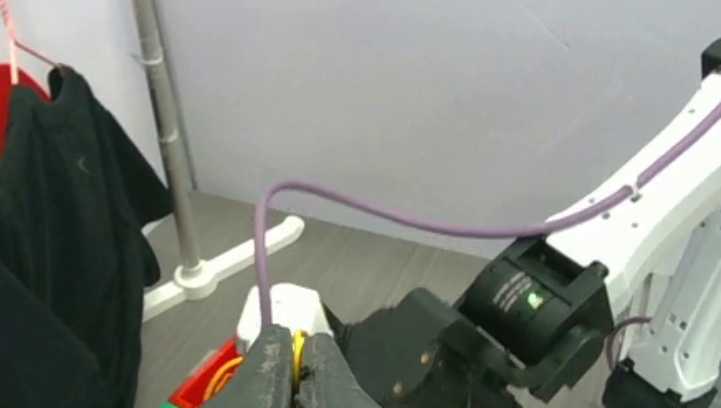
Prompt: Which object has the greater depth, the point at (660, 218) or the point at (88, 395)?
[1] the point at (660, 218)
[2] the point at (88, 395)
Response: [2]

Prompt: Camera-to-point at (500, 4) range?
[1] 86.0cm
[2] 182.9cm
Response: [1]

Prompt: How far back from the lens is the point at (401, 101)?
[1] 142.7cm
[2] 98.2cm
Response: [2]

Prompt: How do the point at (52, 194) and the point at (235, 88) compare, which is closer to the camera?
[1] the point at (235, 88)
[2] the point at (52, 194)
Response: [2]

Prompt: Give the depth of the point at (45, 15) relative to the camera.
[1] 27.1cm
[2] 162.1cm
[3] 89.3cm
[4] 49.2cm
Response: [3]

Prompt: Judging from the image, how far is the point at (235, 88) from the point at (45, 15)?
[1] 16.6cm
[2] 29.1cm
Response: [2]

Prompt: How far off is the point at (88, 395) from the point at (500, 4)?
[1] 6.6cm
[2] 29.6cm
[3] 13.9cm
[4] 62.6cm
Response: [4]

